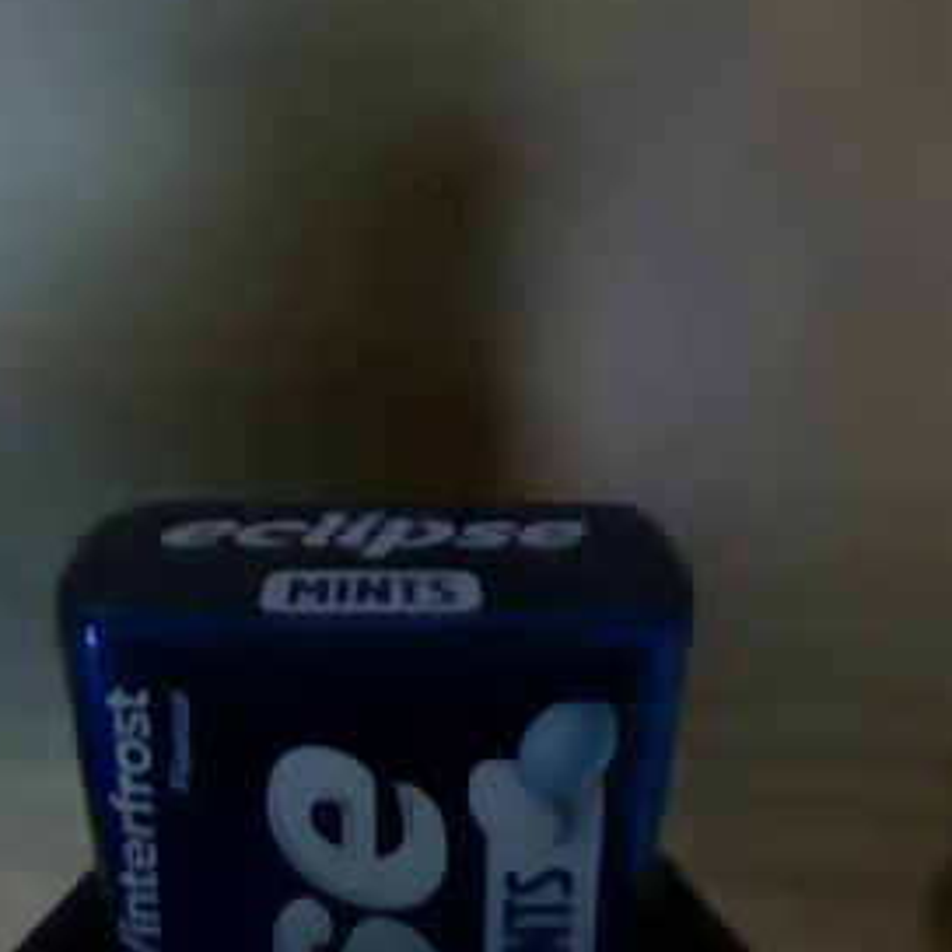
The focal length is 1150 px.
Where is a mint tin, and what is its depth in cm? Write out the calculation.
Position in the image: (369, 736)
Opposite edges: (89, 812), (663, 812)
Size in the image = 663 − 89 = 574 px
Physical size ≈ 3.3 cm
Distance = focal length × physical size / size in the image = 1150 × 3.3 / 574 = 6.6 cm
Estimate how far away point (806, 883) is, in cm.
15.5
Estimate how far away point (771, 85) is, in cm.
12.3
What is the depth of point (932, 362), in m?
0.134
